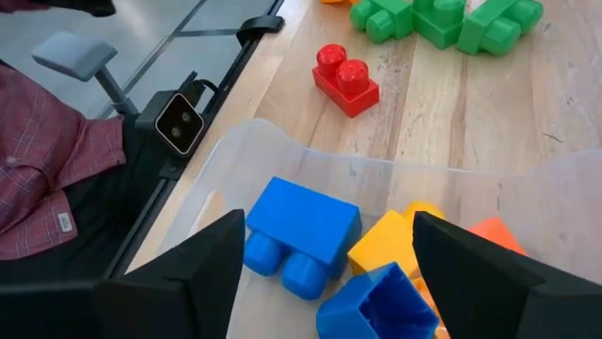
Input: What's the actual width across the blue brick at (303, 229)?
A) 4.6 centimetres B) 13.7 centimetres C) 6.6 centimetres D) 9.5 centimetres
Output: C) 6.6 centimetres
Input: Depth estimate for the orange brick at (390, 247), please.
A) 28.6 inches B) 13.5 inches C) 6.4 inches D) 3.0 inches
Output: C) 6.4 inches
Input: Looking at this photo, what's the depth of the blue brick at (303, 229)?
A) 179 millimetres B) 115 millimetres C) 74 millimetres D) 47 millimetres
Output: A) 179 millimetres
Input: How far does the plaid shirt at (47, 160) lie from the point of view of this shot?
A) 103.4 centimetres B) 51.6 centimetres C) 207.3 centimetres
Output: B) 51.6 centimetres
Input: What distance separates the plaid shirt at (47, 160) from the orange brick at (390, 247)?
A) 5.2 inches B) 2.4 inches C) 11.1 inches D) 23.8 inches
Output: D) 23.8 inches
